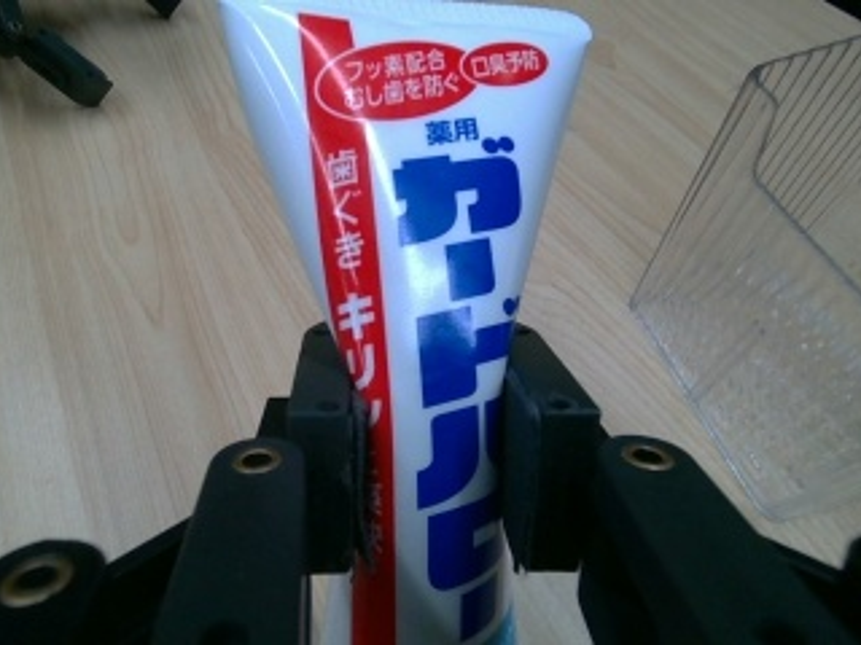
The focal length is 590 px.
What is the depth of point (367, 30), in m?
0.075
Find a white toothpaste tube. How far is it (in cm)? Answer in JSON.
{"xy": [431, 229], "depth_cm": 7.9}
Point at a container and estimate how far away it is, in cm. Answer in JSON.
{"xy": [808, 294], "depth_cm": 15.3}
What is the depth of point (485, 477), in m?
0.087
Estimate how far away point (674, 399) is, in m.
0.224
